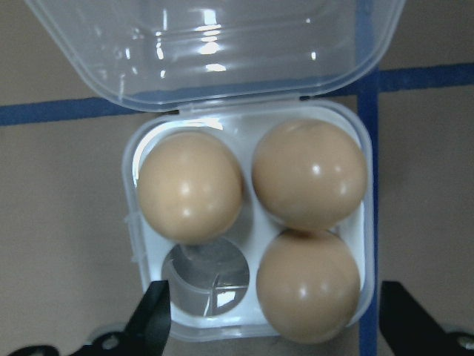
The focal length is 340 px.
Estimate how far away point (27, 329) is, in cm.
20.2
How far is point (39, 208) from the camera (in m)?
0.186
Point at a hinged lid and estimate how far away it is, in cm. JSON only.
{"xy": [149, 55], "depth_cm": 16.6}
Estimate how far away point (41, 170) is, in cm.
18.1
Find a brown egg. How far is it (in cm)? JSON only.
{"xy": [308, 282], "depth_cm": 12.8}
